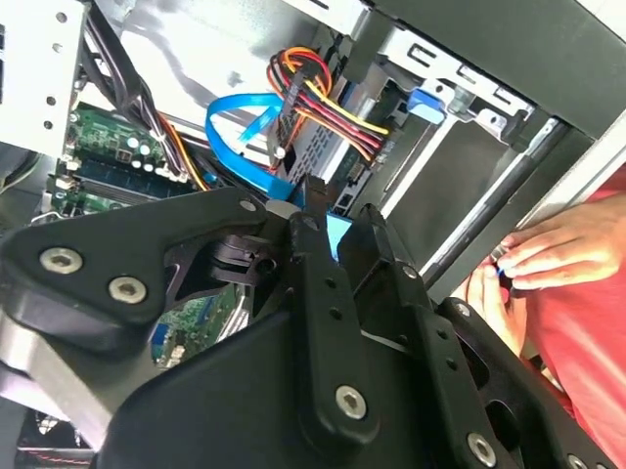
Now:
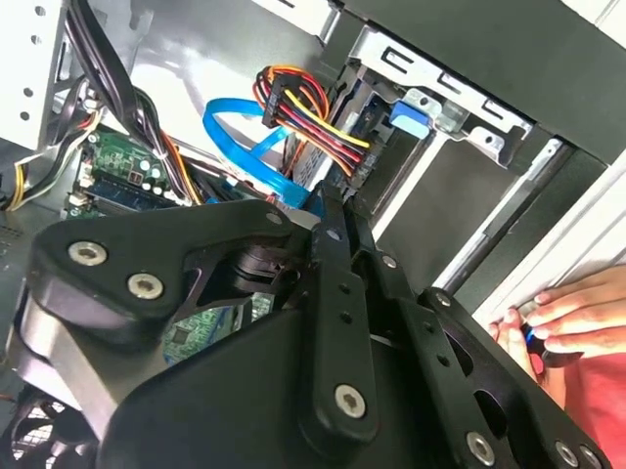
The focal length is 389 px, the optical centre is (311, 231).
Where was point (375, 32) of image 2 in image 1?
[403, 30]
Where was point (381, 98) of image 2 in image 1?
[399, 85]
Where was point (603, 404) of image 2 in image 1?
[554, 323]
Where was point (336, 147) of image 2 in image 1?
[354, 132]
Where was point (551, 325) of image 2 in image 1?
[518, 266]
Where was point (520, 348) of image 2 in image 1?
[494, 282]
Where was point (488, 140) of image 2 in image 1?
[493, 120]
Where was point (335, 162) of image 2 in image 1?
[352, 147]
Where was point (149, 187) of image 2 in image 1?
[139, 164]
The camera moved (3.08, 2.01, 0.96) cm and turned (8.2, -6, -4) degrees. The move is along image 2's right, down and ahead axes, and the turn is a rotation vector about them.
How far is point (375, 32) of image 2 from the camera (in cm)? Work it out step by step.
Match in image 1: (403, 30)
Lens distortion: small
Without the rotation = (403, 30) rotated by (-8.2, 6, 4) degrees = (452, 99)
Shift in x = 452 - 375 = 77 px
Pixels from centre = 452 - 311 = 141 px
Depth = (focal length * move right - pixels from centre * move ahead) / shift = (389 * 3.08 - 141 * 0.96) / 77 = (1198.12 - 135.36) / 77 = 1062.76 / 77 = 13.8 cm
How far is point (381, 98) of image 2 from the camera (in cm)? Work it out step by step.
Match in image 1: (399, 85)
Lens distortion: small
Without the rotation = (399, 85) rotated by (-8.2, 6, 4) degrees = (446, 150)
Shift in x = 446 - 381 = 65 px
Pixels from centre = 446 - 311 = 135 px
Depth = (focal length * move right - pixels from centre * move ahead) / shift = (389 * 3.08 - 135 * 0.96) / 65 = (1198.12 - 129.6) / 65 = 1068.52 / 65 = 16.4 cm
